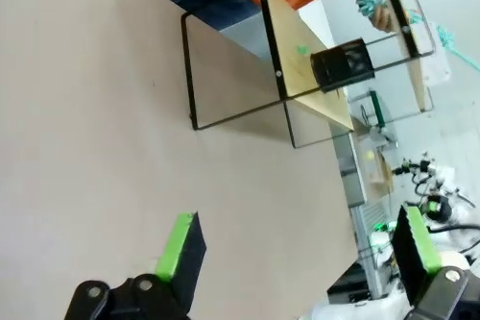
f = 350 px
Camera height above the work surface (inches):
12.3
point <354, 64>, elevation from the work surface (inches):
9.0
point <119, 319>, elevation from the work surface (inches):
8.6
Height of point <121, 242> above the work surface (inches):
0.0
